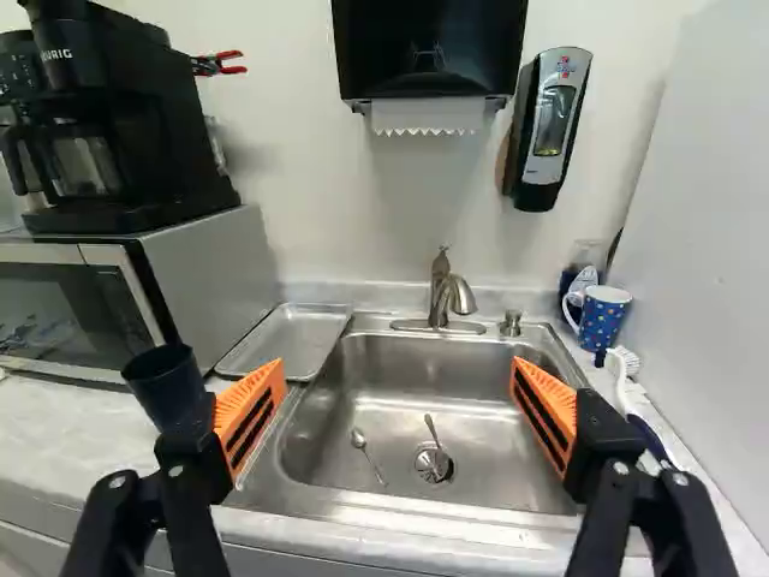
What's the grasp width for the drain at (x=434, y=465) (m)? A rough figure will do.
Around 0.09 m
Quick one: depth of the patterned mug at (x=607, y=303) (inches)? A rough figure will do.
Around 23 in
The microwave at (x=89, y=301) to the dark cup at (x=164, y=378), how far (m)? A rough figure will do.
Around 0.22 m
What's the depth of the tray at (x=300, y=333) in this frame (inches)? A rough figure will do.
Around 30 in
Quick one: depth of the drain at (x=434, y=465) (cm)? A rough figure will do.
Around 64 cm
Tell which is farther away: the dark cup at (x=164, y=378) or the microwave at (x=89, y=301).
The microwave
